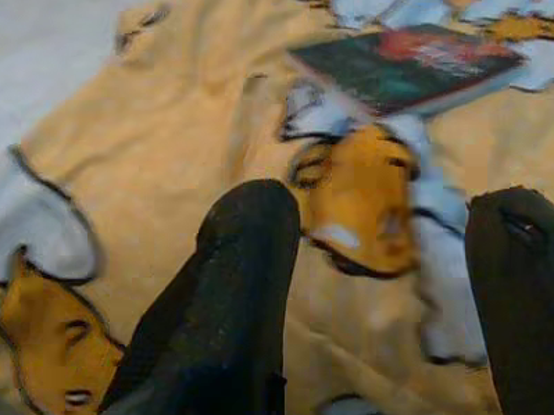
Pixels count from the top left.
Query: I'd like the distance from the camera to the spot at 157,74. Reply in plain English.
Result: Looking through the camera, the spot at 157,74 is about 0.540 m away.
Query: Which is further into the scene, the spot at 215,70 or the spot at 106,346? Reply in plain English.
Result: Of the spot at 215,70 and the spot at 106,346, the camera is farther from the spot at 215,70.
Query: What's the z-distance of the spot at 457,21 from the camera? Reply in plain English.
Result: The range from the camera to the spot at 457,21 is 0.590 m.
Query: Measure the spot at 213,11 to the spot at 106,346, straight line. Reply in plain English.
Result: Straight-line distance, the spot at 213,11 to the spot at 106,346: 0.325 m.
